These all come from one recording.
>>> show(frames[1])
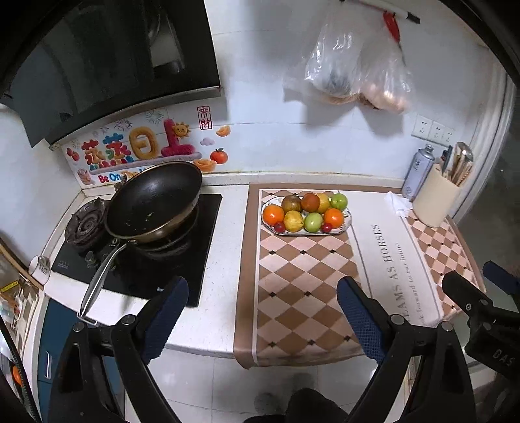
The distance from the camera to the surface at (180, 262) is 20 inches.
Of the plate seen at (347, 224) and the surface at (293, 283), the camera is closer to the surface at (293, 283).
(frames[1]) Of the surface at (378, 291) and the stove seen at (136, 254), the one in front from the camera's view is the surface at (378, 291).
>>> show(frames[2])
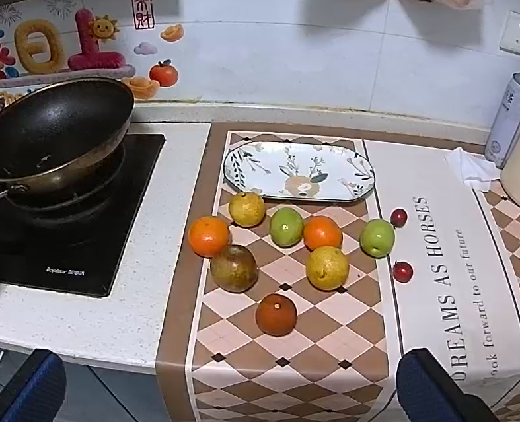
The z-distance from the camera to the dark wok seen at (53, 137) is 28 inches.
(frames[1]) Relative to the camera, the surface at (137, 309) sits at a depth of 16 inches.
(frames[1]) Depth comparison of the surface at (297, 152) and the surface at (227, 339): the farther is the surface at (297, 152).
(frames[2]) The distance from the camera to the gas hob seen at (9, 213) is 26 inches.
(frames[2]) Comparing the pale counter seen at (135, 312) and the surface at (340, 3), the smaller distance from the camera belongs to the pale counter seen at (135, 312).
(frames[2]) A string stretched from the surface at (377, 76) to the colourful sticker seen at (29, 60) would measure 30 inches.
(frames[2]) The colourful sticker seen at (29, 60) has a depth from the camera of 30 inches.
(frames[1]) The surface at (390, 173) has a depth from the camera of 27 inches.
